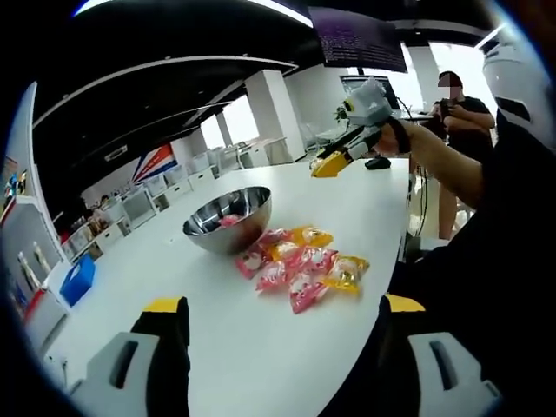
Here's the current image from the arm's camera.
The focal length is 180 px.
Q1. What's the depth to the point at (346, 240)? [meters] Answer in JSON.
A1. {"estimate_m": 0.306}

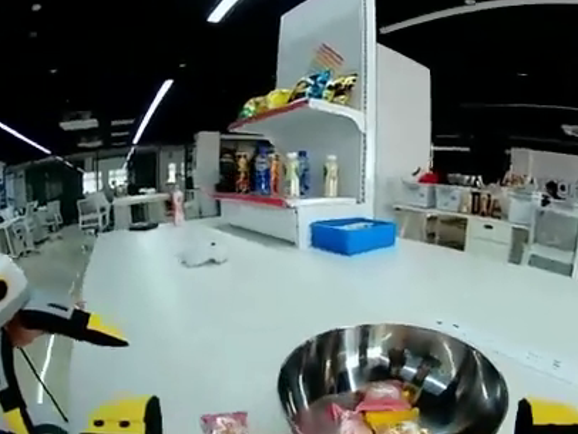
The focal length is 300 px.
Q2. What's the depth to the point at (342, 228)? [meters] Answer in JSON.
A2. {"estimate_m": 0.961}

